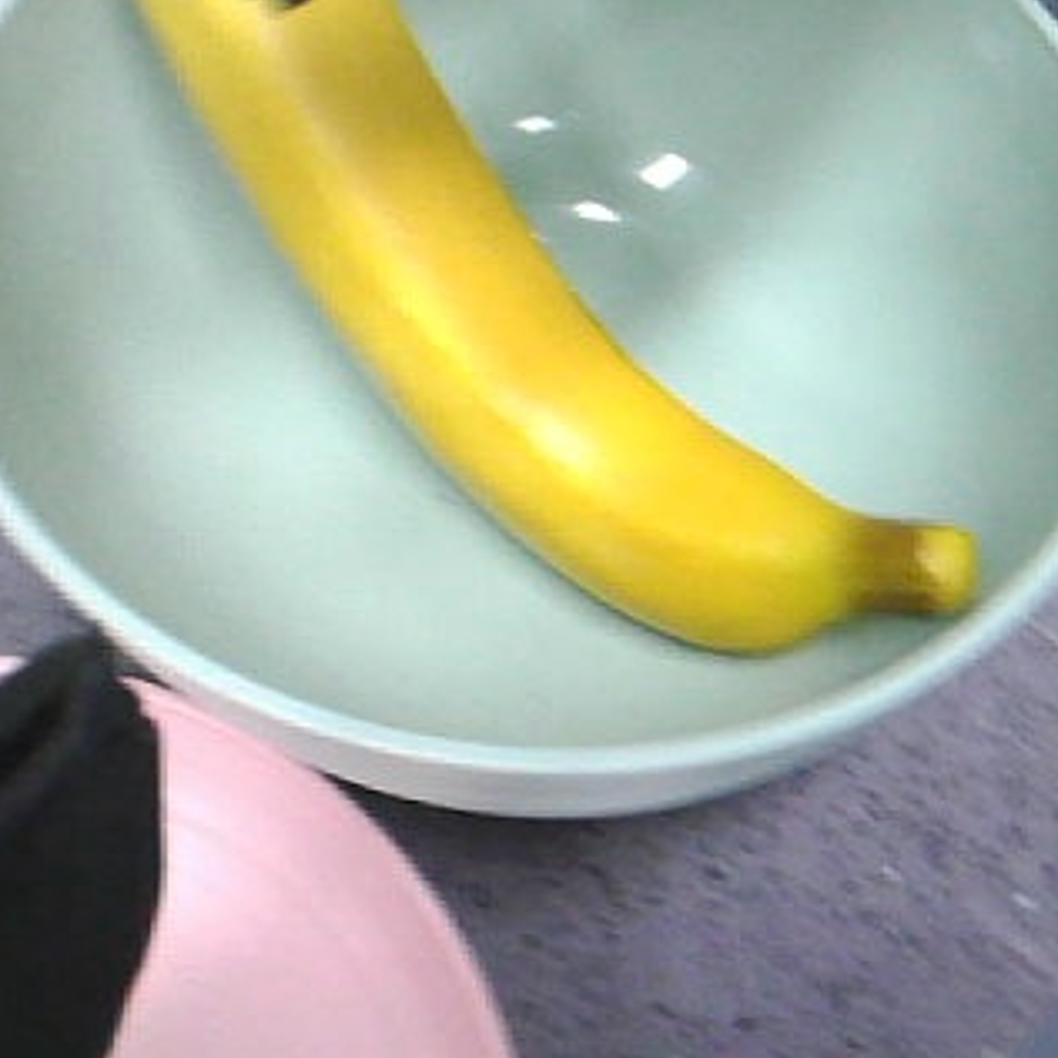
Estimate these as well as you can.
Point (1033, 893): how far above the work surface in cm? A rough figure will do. roughly 0 cm
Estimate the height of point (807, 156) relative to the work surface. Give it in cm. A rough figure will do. roughly 5 cm
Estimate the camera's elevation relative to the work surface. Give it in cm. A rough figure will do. roughly 29 cm
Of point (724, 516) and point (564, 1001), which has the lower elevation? point (564, 1001)
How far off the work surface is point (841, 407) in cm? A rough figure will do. roughly 3 cm
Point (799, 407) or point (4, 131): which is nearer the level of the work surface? point (799, 407)
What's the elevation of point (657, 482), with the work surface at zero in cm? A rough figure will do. roughly 5 cm
